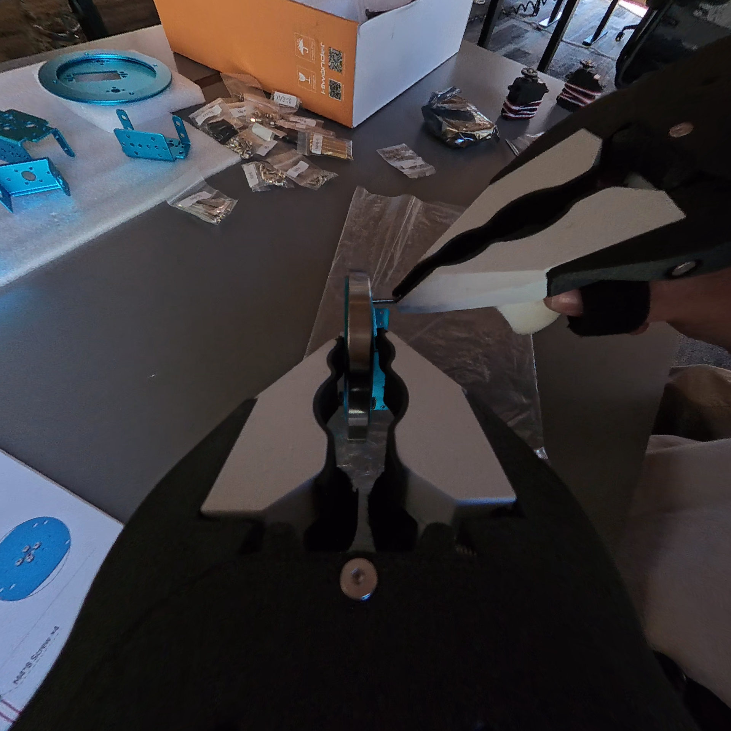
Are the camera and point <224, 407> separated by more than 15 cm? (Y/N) Y
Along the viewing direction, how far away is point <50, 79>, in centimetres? Close to 30.4 cm.
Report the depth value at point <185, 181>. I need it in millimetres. Around 276 mm.
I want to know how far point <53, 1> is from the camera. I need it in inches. I'd say 44.8 in.
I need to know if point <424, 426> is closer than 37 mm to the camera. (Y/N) N
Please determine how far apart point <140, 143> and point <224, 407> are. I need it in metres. I'd say 0.274 m.
